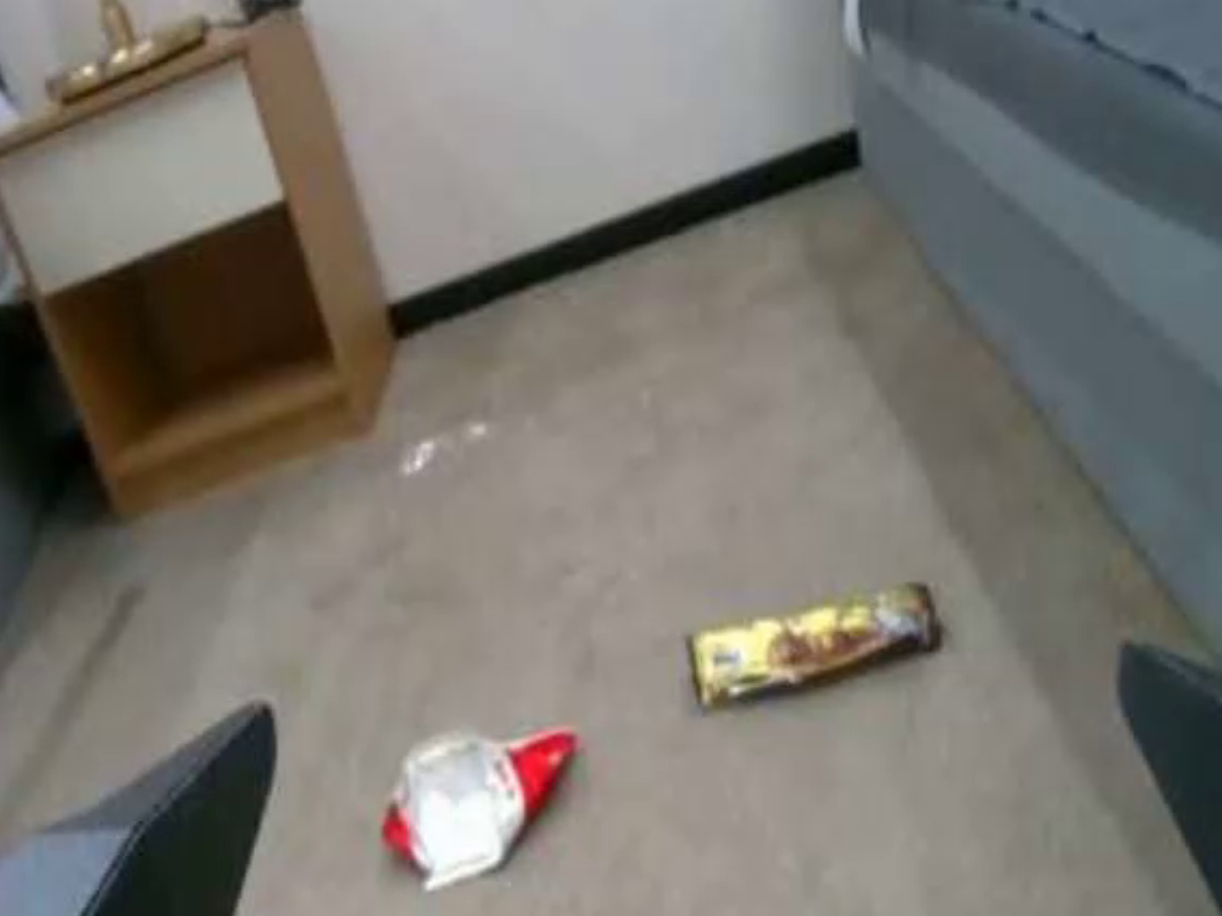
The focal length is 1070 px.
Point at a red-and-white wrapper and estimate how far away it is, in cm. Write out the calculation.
Location: (468, 794)
Edges: (413, 753), (524, 827)
Span in the image = √((524 - 413)² + (827 - 753)²) = 133 px
Physical span ≈ 10.0 cm
Depth = focal length × physical span / span in the image = 1070 × 10.0 / 133 = 80.5 cm
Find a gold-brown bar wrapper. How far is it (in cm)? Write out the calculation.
Location: (748, 658)
Edges: (691, 673), (935, 617)
Span in the image = √((935 - 691)² + (673 - 617)²) = 250 px
Physical span ≈ 19.9 cm
Depth = focal length × physical span / span in the image = 1070 × 19.9 / 250 = 85.2 cm
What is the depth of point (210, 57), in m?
1.37
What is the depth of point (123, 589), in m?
1.41
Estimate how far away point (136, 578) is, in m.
1.44
